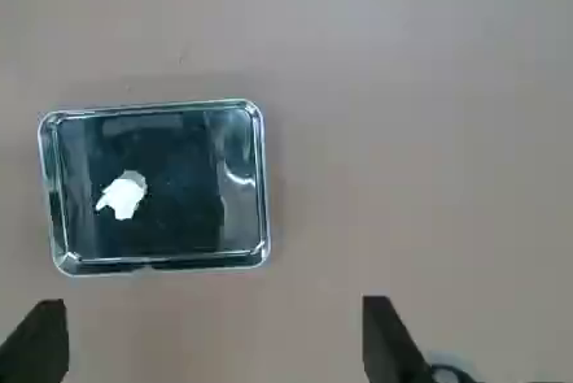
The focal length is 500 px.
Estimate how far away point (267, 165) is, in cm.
60.4
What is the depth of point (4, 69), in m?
0.602
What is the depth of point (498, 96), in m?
0.584
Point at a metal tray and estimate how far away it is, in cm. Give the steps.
Position in the image: (200, 218)
Edges: (47, 194), (264, 182)
Apparent size = sqrt((264 - 47)^2 + (194 - 182)^2) = 217 px
True size ≈ 26.4 cm
Distance = focal length * true size / apparent size = 500 * 26.4 / 217 = 60.8 cm
